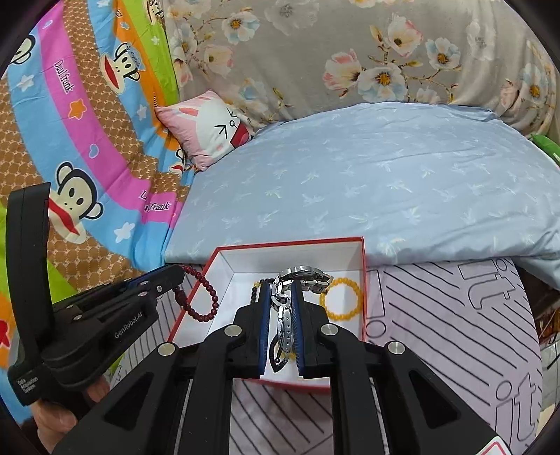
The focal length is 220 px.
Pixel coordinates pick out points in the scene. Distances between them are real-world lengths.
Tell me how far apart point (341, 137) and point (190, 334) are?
680 millimetres

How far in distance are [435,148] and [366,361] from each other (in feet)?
2.01

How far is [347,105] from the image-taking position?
2.722 feet

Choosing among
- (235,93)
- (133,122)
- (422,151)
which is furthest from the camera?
(235,93)

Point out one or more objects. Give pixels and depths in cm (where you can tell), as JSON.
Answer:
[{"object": "silver metal watch", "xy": [301, 277]}, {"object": "striped sheet", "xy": [438, 333], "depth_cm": 19.0}]

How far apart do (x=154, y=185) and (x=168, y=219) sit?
0.681 ft

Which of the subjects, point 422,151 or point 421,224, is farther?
point 422,151

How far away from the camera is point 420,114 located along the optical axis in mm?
628

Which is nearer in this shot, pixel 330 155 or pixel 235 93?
pixel 330 155

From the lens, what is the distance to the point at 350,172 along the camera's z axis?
45.6 centimetres

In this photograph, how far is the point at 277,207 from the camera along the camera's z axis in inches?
17.23

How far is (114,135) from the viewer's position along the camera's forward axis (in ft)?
1.59

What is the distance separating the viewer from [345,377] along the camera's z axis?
51mm

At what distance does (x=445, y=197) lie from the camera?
306 mm

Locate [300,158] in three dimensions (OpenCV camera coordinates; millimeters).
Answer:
(56, -222, 595)

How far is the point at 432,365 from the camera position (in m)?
0.17

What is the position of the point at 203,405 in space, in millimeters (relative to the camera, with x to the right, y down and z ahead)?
(-20, 44, 41)

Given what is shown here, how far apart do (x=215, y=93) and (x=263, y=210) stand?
0.85 m
